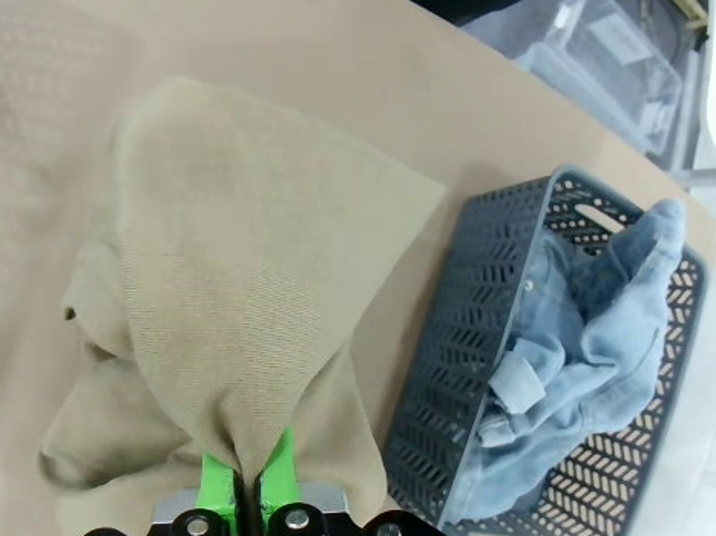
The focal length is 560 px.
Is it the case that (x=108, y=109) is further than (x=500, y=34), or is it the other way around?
(x=500, y=34)

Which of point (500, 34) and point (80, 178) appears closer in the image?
point (80, 178)

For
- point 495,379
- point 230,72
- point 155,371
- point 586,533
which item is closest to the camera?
point 155,371

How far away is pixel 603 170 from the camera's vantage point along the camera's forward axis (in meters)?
0.56

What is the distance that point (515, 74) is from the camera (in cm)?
51.2

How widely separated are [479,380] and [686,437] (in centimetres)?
157.4

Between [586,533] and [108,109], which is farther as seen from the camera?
[586,533]

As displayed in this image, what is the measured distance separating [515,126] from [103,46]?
14.68 inches

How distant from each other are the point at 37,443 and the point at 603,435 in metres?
0.51

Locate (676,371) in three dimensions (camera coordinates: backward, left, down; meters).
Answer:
(-0.449, -0.295, 0.090)

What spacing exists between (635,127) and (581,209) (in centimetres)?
148.1

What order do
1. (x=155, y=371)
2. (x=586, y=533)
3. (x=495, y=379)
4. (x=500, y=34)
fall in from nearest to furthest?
1. (x=155, y=371)
2. (x=495, y=379)
3. (x=586, y=533)
4. (x=500, y=34)

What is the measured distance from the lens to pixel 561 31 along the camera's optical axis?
1.53 meters

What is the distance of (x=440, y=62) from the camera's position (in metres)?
0.48

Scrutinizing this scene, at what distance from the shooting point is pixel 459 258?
1.532 ft

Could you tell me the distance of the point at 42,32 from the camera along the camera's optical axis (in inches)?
14.02

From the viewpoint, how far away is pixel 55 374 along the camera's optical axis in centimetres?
36.9

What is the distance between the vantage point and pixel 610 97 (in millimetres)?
1645

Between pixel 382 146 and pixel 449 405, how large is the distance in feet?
0.71

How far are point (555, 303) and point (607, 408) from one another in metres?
0.10

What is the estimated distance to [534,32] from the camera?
5.228ft

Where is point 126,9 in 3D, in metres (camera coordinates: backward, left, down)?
(-0.380, 0.180, -0.206)

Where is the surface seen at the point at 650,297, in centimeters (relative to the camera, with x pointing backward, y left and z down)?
(-36.9, -21.4, 1.8)
